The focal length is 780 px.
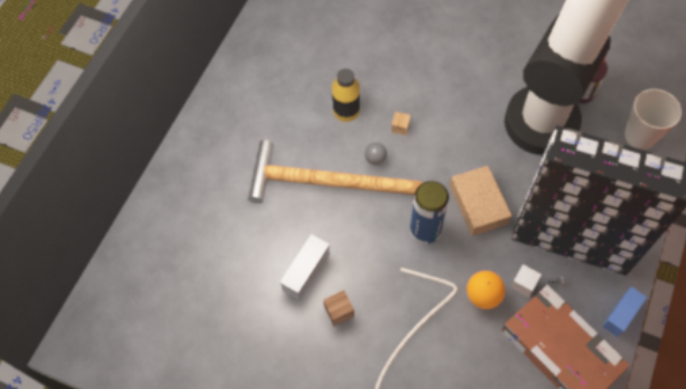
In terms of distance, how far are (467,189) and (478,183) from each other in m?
0.02

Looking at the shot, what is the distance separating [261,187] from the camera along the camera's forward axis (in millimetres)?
1323

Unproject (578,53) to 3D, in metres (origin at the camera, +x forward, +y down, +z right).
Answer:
(1.139, -0.207, 0.346)

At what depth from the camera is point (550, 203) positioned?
1.15m

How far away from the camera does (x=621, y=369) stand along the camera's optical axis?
1.16 m

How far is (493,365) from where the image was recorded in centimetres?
120.5

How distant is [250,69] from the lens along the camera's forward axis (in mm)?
1459

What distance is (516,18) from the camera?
4.925 feet

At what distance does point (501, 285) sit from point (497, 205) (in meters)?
0.14

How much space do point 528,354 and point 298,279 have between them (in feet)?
1.23

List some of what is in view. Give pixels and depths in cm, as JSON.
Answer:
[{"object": "bottle", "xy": [345, 96], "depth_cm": 133.5}, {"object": "block", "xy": [624, 312], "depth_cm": 120.4}, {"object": "can", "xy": [428, 212], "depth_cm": 118.2}, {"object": "hammer", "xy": [317, 178], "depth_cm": 132.9}]

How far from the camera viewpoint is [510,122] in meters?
1.36

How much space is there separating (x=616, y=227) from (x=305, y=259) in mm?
477

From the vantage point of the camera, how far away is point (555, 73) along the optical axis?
117.5cm

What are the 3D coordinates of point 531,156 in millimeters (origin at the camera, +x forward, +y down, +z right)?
(1366, -67, 331)
